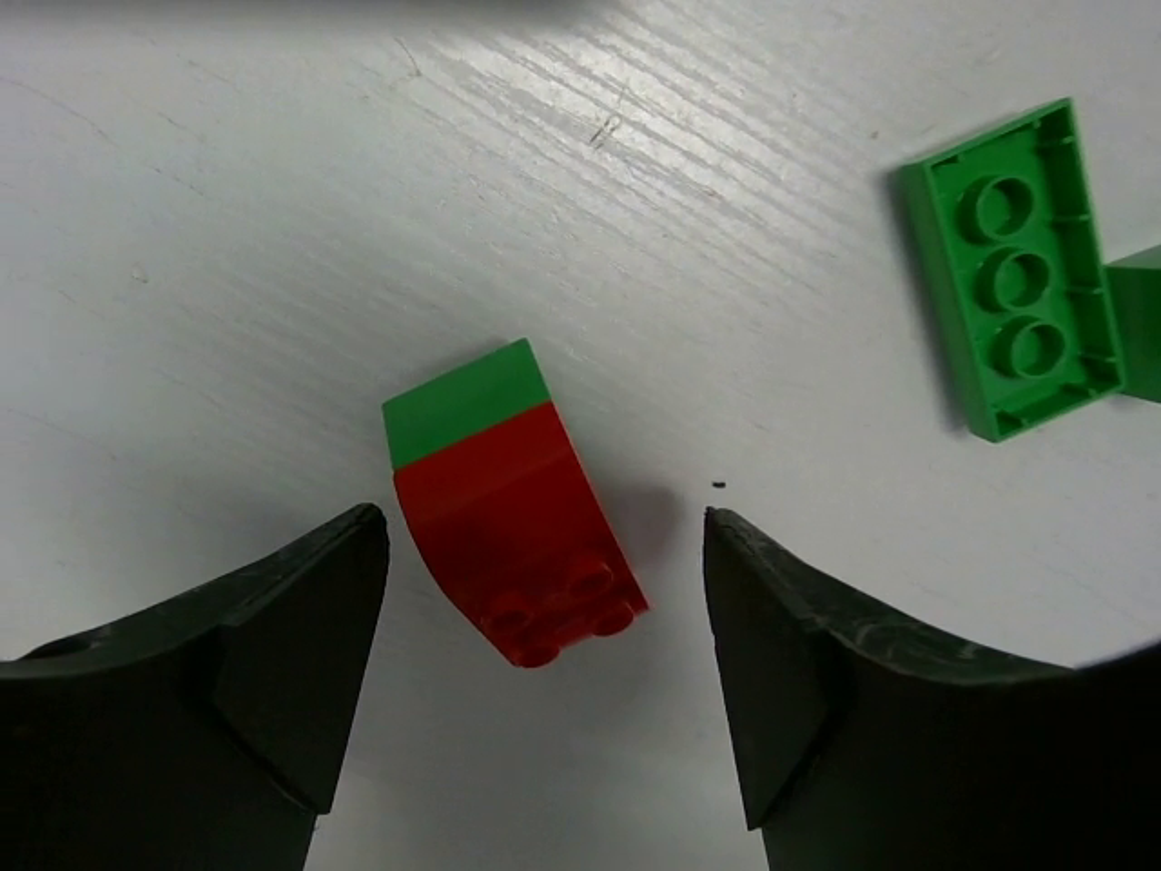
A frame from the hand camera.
Prompt: How long is the green lego at (1002, 213), as best you can tell?
Response: Approximately 6.3 centimetres.

Prompt: Where along the depth axis is the green brick at (474, 398), counting from the camera?
Response: Approximately 13.8 centimetres.

Prompt: distance between the green brick at (474, 398) and the green lego at (1002, 213)?
Response: Approximately 11.8 centimetres.

Prompt: Estimate the distance from the camera to the green lego at (1002, 213).
Response: Approximately 14.9 centimetres.

